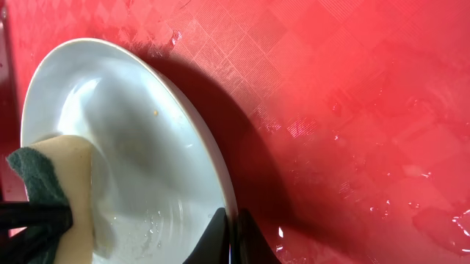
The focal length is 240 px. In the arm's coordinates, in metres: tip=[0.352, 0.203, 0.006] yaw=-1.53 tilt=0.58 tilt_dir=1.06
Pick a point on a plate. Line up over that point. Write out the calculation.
Plate: at (100, 98)
Going straight down, the gripper lands at: (245, 206)
Gap right in the picture ~ -0.097 m
Gap up in the picture ~ 0.047 m
Picture right, in the arm's axes = (cos(yaw), sin(yaw)) = (cos(-1.53), sin(-1.53)) = (0.041, -0.999)
Picture up, in the arm's axes = (-sin(yaw), cos(yaw)) = (0.999, 0.041)
Move = gap right * picture right + gap up * picture up = -0.097 * (0.041, -0.999) + 0.047 * (0.999, 0.041) = (0.043, 0.099) m
Goal = tip + move = (0.352, 0.203) + (0.043, 0.099) = (0.395, 0.302) m
Length of the move = sqrt(0.043**2 + 0.099**2) = 0.108 m
Lined up already (within 0.02 m)? 0.108 >= 0.02, so no
